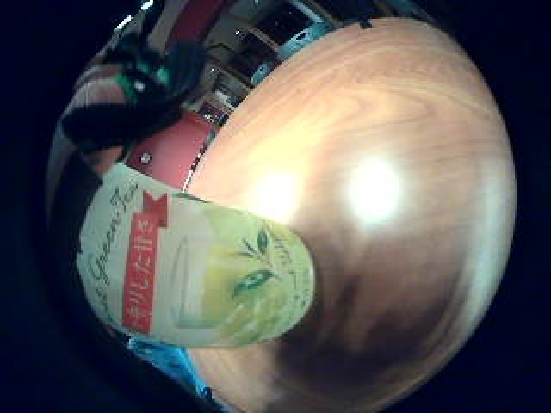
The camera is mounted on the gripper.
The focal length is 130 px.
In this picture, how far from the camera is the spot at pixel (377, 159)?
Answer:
Roughly 4.6 centimetres.
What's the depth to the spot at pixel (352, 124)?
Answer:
Roughly 6.1 centimetres.
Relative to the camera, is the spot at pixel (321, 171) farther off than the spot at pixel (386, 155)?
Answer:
Yes.
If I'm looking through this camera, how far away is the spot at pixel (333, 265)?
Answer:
Roughly 4.5 centimetres.
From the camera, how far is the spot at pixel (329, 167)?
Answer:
Roughly 6.3 centimetres.
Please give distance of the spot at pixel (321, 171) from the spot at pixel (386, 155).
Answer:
Roughly 3.3 centimetres.
